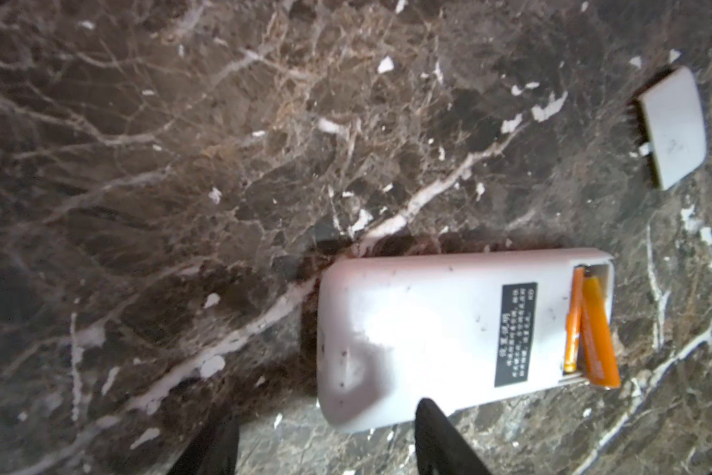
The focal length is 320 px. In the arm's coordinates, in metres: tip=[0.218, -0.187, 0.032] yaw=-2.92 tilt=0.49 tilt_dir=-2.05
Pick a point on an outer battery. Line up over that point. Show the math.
Outer battery: at (598, 333)
Where the gripper would land: (300, 378)
Error right in the picture ≈ 0.120 m
Error up in the picture ≈ 0.008 m
Picture right, in the arm's axes = (cos(yaw), sin(yaw)) = (cos(-2.92), sin(-2.92)) = (-0.976, -0.220)
Picture up, in the arm's axes = (-sin(yaw), cos(yaw)) = (0.220, -0.976)
Move = error right × picture right + error up × picture up = 0.120 × (-0.976, -0.220) + 0.008 × (0.220, -0.976) = (-0.115, -0.034) m
Goal = tip + move = (0.218, -0.187) + (-0.115, -0.034) = (0.103, -0.221) m
Distance to move = √((-0.115)² + (-0.034)²) = 0.120 m
Lined up to begin with (within 0.02 m)? 0.120 ≥ 0.02, so no
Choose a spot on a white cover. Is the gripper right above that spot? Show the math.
White cover: at (673, 126)
Where the gripper would land: (300, 378)
Error right in the picture ≈ 0.187 m
Error up in the picture ≈ 0.092 m
Picture right, in the arm's axes = (cos(yaw), sin(yaw)) = (cos(-2.92), sin(-2.92)) = (-0.976, -0.220)
Picture up, in the arm's axes = (-sin(yaw), cos(yaw)) = (0.220, -0.976)
Move = error right × picture right + error up × picture up = 0.187 × (-0.976, -0.220) + 0.092 × (0.220, -0.976) = (-0.162, -0.131) m
Goal = tip + move = (0.218, -0.187) + (-0.162, -0.131) = (0.056, -0.318) m
Distance to move = √((-0.162)² + (-0.131)²) = 0.208 m
Lined up (within 0.02 m)? 0.208 ≥ 0.02, so no
